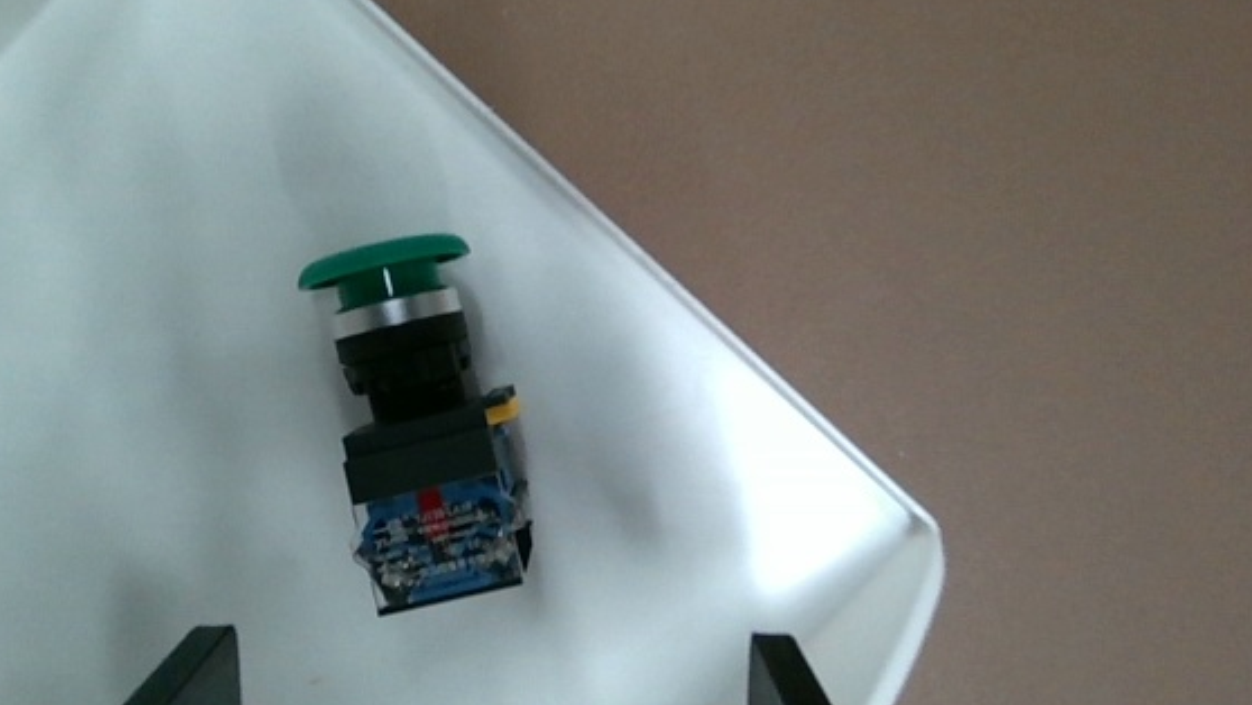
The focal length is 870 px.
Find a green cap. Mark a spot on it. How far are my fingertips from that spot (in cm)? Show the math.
Where the fingertips would meet: pixel (502, 654), depth: about 16.4 cm
Green cap: pixel (378, 272), depth: about 18.9 cm
Forward = object depth - fingertip depth = 18.9 - 16.4 = 2.5 cm
Right of the fingertips: about -2.9 cm
Down from the fingertips: about -7.4 cm
Distance = sqrt(forward^2 + right^2 + down^2) = sqrt(2.5^2 + (-2.9)^2 + (-7.4)^2) = 8.3 cm
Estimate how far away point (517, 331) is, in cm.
21.5
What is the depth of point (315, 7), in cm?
21.7
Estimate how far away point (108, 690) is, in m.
0.217
